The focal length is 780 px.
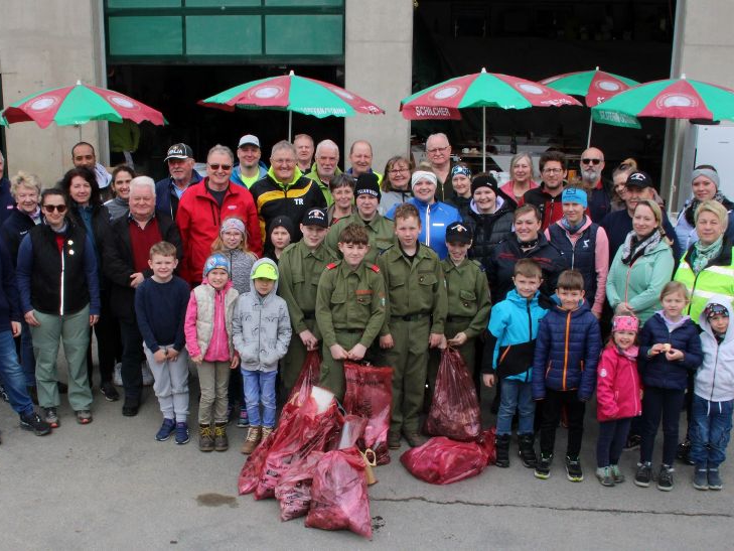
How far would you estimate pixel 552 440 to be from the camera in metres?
5.29

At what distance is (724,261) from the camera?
209 inches

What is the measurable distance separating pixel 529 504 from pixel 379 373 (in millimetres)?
1282

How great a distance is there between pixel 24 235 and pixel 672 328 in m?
4.74

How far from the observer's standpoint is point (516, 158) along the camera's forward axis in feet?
22.5

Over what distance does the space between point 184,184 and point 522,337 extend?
3.28m

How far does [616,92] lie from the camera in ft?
31.8

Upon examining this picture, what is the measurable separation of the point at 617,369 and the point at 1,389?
190 inches

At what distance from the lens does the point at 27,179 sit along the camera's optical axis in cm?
605

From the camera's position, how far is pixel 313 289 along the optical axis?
5645 mm

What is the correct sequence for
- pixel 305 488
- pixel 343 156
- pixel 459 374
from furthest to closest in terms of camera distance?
pixel 343 156 → pixel 459 374 → pixel 305 488

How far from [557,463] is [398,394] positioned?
1200mm

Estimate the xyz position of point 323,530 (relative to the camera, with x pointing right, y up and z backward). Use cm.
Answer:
(-25, -148, -453)

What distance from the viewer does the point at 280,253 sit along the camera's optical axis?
231 inches

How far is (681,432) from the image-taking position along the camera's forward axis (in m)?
5.92

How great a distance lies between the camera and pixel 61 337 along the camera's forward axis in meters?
6.03

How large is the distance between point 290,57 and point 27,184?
21.4ft

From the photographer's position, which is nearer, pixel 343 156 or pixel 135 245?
pixel 135 245

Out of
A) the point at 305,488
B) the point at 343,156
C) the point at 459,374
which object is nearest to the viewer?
the point at 305,488

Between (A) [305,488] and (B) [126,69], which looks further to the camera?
(B) [126,69]

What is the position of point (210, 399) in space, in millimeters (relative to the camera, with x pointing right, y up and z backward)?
(-1117, -886, -5554)

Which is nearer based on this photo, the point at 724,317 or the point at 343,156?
the point at 724,317

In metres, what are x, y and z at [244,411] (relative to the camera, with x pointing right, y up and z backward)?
(-0.95, -1.05, -5.98)
